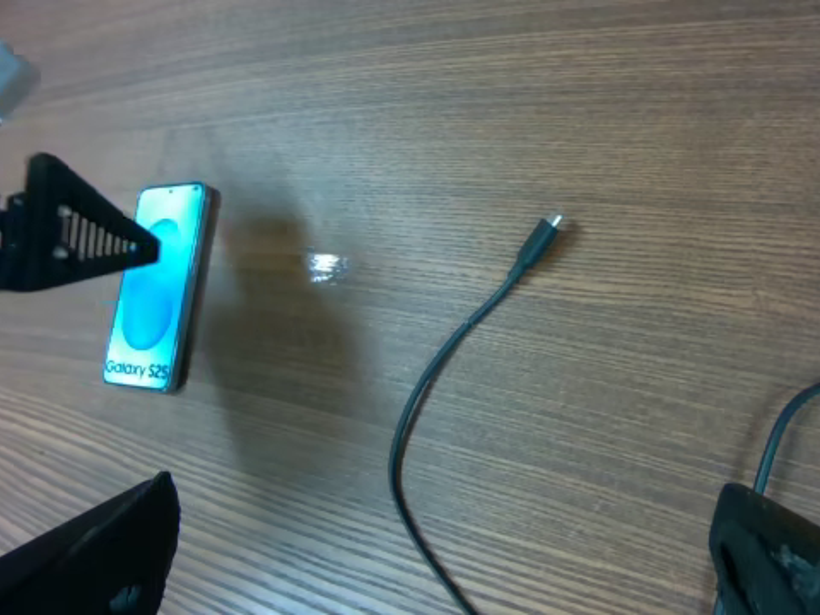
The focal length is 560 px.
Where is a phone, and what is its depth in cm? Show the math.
Pixel: (161, 287)
Endpoints: (140, 387), (182, 185)
Apparent size = sqrt((182 - 140)**2 + (387 - 185)**2) = 206 px
True size ~ 14.2 cm
Distance from the camera = focal length * true size / apparent size = 560 * 14.2 / 206 = 38.6 cm
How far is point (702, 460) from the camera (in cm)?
23.9
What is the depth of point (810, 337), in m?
0.233
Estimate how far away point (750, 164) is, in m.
0.255
